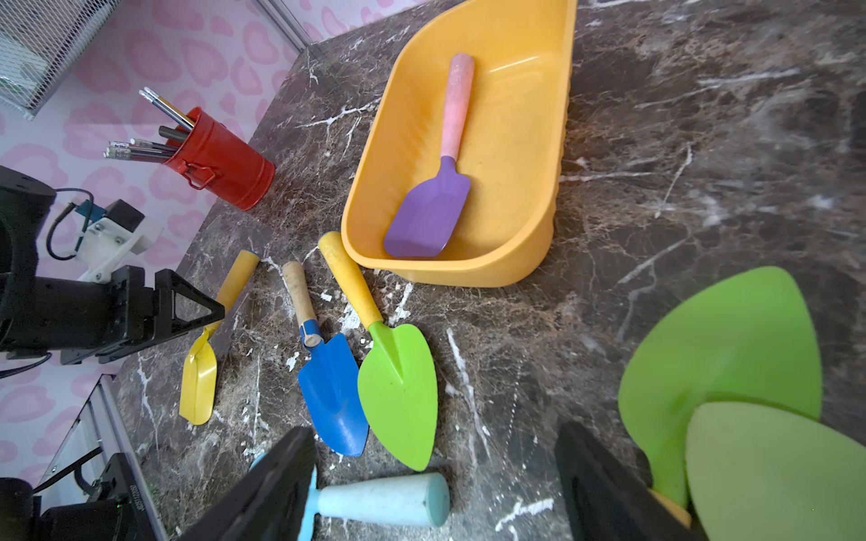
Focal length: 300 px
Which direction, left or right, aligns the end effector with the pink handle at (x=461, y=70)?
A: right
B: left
A: right
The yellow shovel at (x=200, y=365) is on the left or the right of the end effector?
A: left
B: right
A: left
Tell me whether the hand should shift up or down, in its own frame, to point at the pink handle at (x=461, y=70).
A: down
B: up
B: up
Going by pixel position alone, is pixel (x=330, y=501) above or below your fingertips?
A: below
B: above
A: below
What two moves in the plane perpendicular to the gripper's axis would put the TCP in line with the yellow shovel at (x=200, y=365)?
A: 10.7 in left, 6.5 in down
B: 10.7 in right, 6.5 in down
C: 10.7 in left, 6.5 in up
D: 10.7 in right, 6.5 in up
A: 10.7 in left, 6.5 in down
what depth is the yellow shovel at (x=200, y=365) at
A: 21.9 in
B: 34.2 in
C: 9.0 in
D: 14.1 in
D: 14.1 in
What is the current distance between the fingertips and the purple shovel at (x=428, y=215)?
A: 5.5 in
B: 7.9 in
B: 7.9 in
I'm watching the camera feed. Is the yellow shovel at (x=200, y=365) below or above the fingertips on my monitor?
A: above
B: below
A: above
